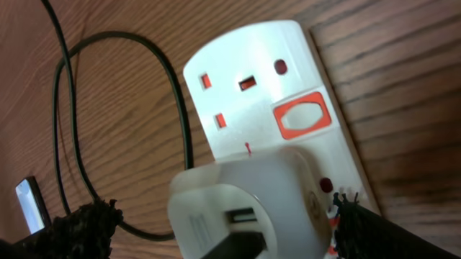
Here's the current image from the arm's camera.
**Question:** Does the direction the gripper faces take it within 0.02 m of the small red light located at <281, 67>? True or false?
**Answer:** false

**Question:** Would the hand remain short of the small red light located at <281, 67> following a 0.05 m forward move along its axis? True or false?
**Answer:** false

